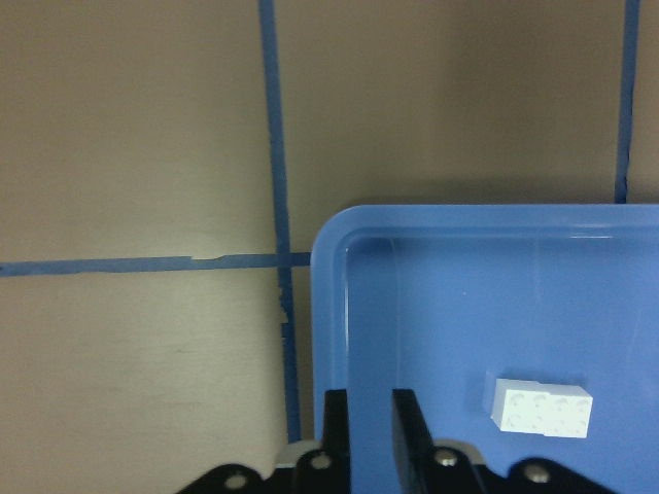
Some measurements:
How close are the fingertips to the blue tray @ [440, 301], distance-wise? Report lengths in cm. 19.7
